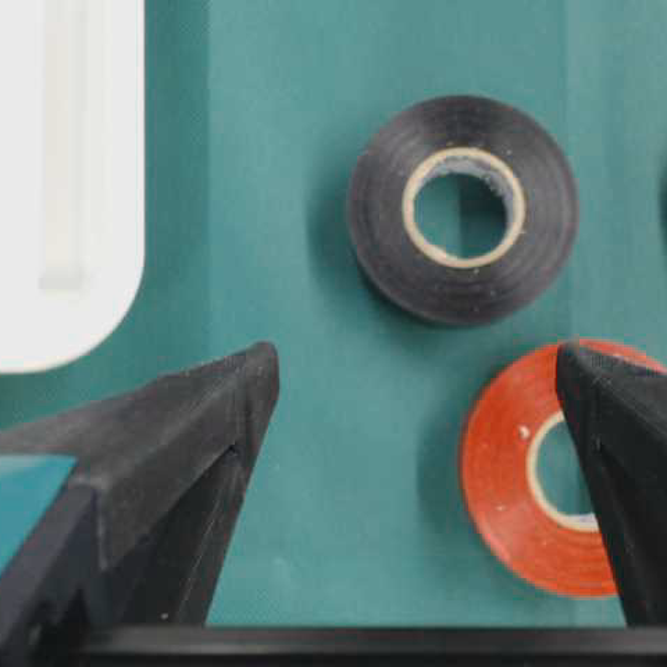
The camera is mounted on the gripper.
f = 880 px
### Do you know how wide the black tape at (449, 295) is, in cm? Format: JSON
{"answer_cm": 6.8}

### distance from the black tape at (449, 295) to the orange tape at (555, 549), in cm? Format: JSON
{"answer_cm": 7.9}

### how far away is the black tape at (449, 295) from the camera in this shot
In cm, please. Format: JSON
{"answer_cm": 26.1}

